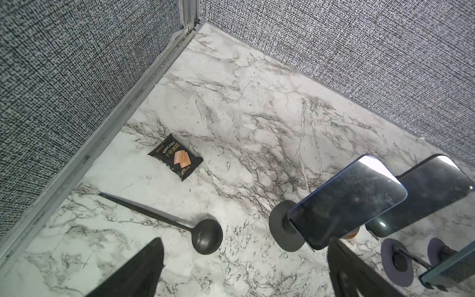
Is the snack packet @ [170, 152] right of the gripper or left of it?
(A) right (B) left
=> B
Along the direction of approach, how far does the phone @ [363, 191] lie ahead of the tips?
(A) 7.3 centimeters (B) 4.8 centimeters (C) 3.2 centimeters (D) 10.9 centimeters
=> D
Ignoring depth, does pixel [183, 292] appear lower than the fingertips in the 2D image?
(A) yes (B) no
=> A
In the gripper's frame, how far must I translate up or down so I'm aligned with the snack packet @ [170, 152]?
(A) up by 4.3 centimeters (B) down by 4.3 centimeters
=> B
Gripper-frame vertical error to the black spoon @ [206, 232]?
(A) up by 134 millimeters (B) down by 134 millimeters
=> B
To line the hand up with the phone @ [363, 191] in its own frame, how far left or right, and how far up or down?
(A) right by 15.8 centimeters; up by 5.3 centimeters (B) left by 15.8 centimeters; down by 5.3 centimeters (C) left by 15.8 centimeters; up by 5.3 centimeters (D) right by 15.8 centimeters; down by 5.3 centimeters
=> D
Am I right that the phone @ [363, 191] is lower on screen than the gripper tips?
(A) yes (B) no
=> B
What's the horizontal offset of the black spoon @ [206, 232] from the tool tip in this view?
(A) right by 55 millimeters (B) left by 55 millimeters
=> B
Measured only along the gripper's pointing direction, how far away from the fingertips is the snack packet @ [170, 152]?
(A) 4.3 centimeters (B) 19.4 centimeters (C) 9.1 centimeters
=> B
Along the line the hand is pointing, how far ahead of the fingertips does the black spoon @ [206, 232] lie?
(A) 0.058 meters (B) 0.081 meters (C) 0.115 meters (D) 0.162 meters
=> C
